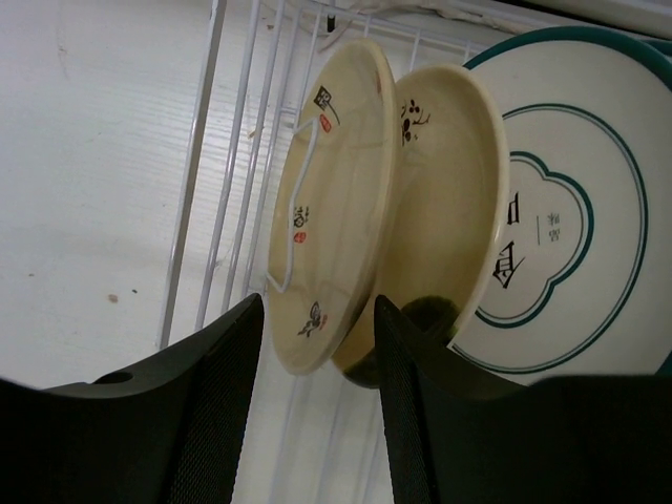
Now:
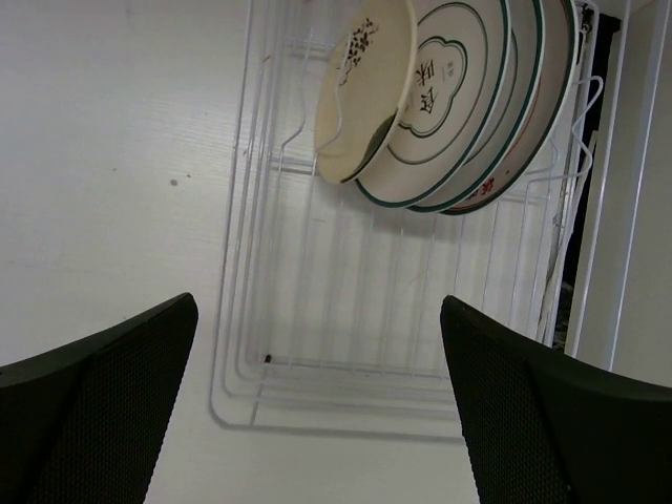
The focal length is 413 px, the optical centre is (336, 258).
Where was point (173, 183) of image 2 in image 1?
[113, 299]
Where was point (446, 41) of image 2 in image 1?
[548, 171]
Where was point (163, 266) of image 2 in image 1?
hidden
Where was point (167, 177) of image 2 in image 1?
[105, 292]
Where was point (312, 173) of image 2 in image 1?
hidden
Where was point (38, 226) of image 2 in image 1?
out of view
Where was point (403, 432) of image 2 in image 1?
out of view
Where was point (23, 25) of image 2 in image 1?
out of view
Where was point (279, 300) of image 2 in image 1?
[252, 470]
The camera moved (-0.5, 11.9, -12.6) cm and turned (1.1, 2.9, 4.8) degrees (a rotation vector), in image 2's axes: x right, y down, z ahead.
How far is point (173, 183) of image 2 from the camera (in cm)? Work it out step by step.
In image 1: (113, 299)
Lens distortion: small
Without the rotation = (113, 299) rotated by (-1.1, -2.9, -4.8) degrees = (89, 328)
Disparity in y = 328 - 183 = 145 px
Pixels from centre = 328 - 258 = 70 px
Depth = (focal length · move down - pixels from centre · move ahead) / disparity = (413 · 11.9 - 70 · (-12.6)) / 145 = (4914.7 - (-882)) / 145 = 5796.7 / 145 = 40.0 cm
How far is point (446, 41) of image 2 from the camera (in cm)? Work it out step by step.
In image 1: (548, 171)
Lens distortion: small
Without the rotation = (548, 171) rotated by (-1.1, -2.9, -4.8) degrees = (514, 165)
Disparity in y = 165 - 41 = 124 px
Pixels from centre = 165 - 258 = -93 px
Depth = (focal length · move down - pixels from centre · move ahead) / disparity = (413 · 11.9 - (-93) · (-12.6)) / 124 = (4914.7 - 1171.8) / 124 = 3742.9 / 124 = 30.2 cm
